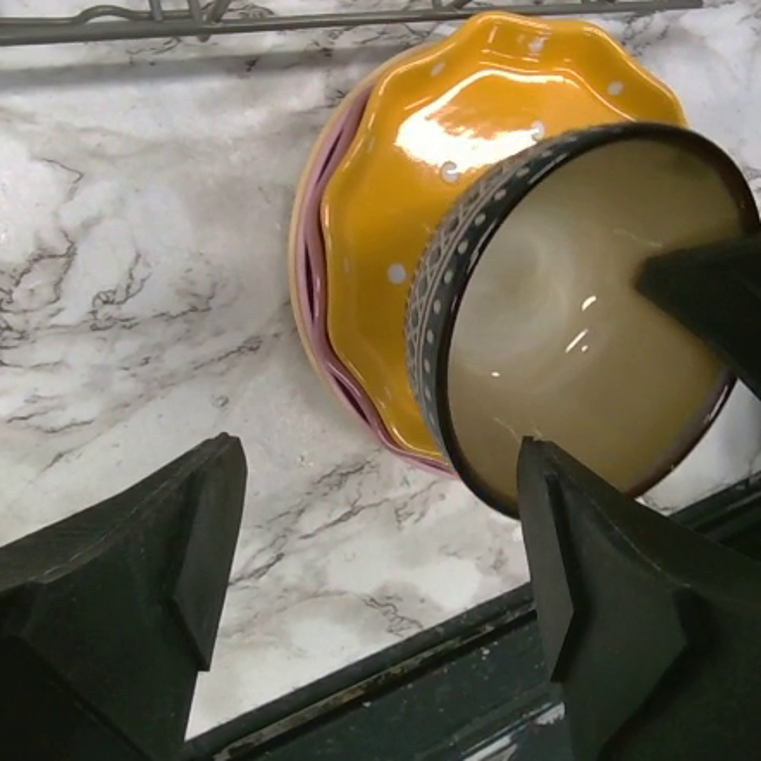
Prompt: Fingertips to the top plate at pixel x=513, y=81: how far? In centimeters, please. Roughly is fine.
Response: 20

